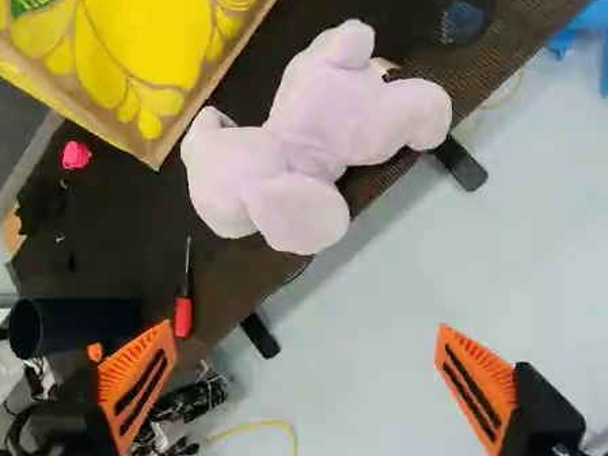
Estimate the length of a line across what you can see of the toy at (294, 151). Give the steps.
Real size: about 26.3 cm
Edges: (212, 230), (387, 64)
Size in pixels = sqrt((387 - 212)^2 + (230 - 64)^2) = 241 px
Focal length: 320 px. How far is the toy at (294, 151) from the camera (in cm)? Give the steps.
Distance = focal length * real size / size in pixels = 320 * 26.3 / 241 = 34.9 cm
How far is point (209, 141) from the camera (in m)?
0.32
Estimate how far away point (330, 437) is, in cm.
107.6
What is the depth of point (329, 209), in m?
0.36
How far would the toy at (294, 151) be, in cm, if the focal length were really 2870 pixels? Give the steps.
Distance = focal length * real size / size in pixels = 2870 * 26.3 / 241 = 313.2 cm
